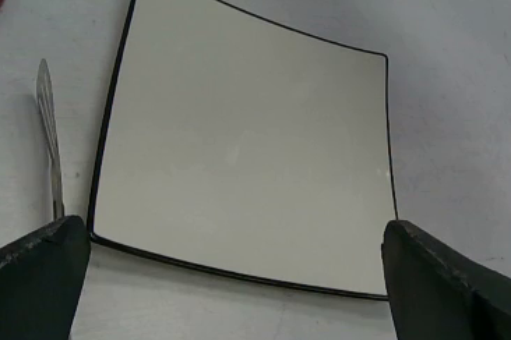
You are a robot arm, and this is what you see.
* **forward TCP travel left to the square plate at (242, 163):** 5.9 inches
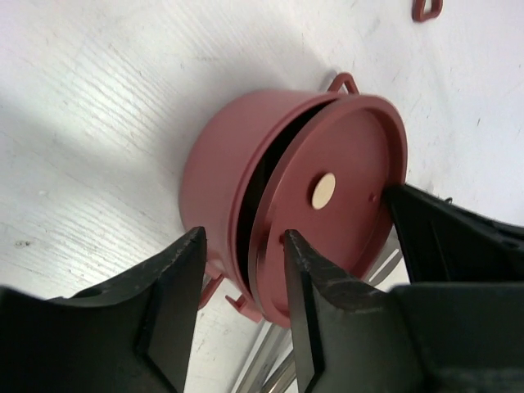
* **forward TCP travel left to the handle at (345, 79):** 6.0 inches
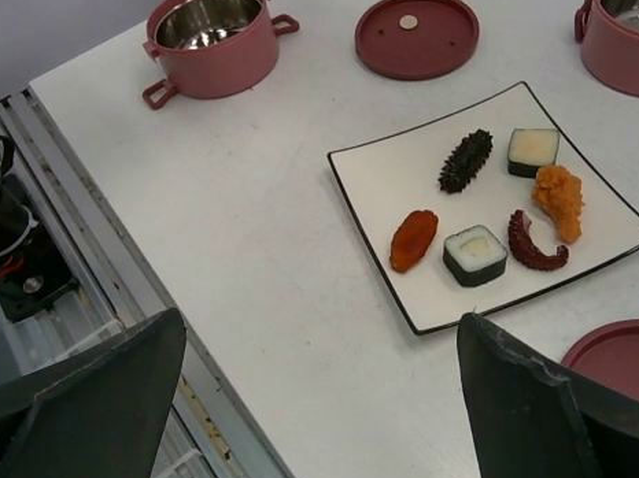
* **forward TCP travel left to the square plate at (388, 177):** 12.0 inches
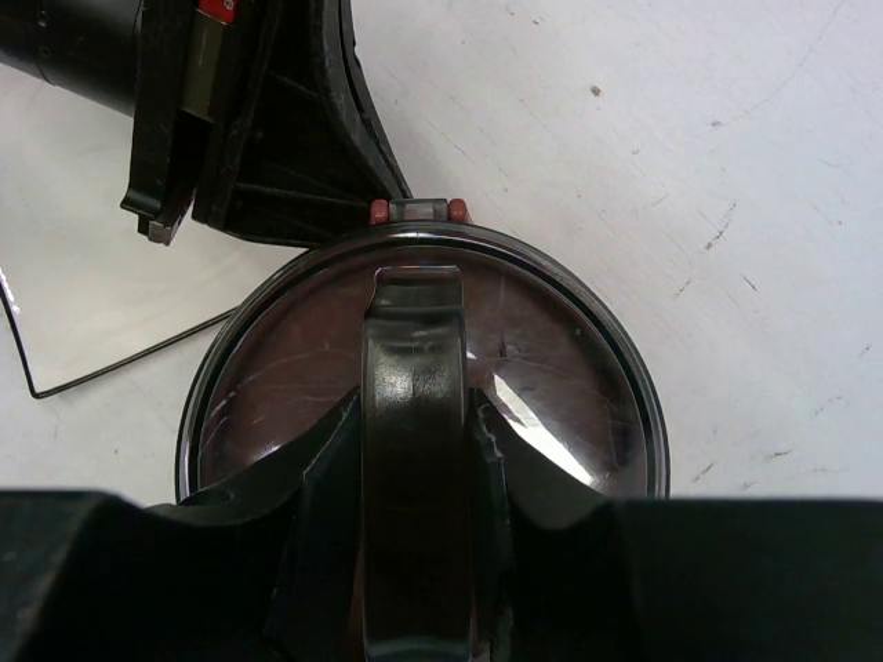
* **forward TCP travel left to the lid at (553, 359):** 0.6 inches
